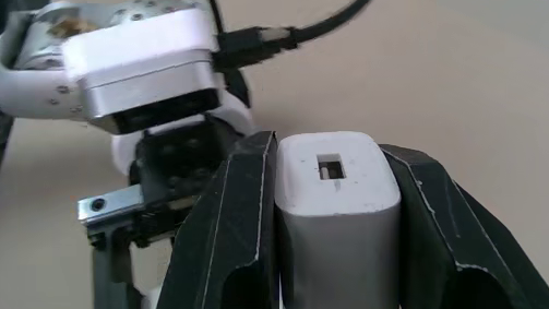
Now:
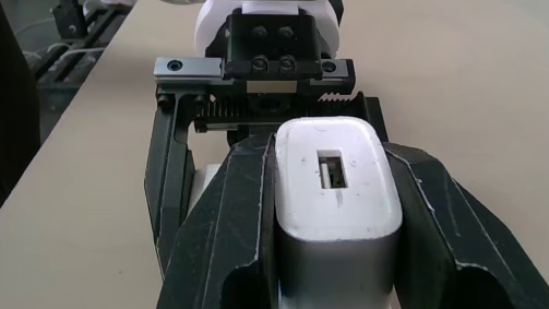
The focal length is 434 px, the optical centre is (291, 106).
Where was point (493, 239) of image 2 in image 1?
on the gripper
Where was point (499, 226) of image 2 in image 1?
on the gripper
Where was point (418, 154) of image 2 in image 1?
on the gripper
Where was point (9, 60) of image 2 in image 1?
out of view
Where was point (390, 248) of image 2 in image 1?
on the gripper
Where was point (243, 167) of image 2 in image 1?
on the gripper
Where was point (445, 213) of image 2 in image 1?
on the gripper
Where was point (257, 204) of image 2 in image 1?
on the gripper
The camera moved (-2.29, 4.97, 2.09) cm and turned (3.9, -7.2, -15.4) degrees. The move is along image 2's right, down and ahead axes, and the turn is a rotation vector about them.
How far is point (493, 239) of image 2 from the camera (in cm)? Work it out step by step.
In image 1: it moves with the camera, so can't triangulate
Depth ≈ 6.3 cm
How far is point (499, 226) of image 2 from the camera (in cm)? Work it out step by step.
In image 1: it moves with the camera, so can't triangulate
Depth ≈ 6.5 cm
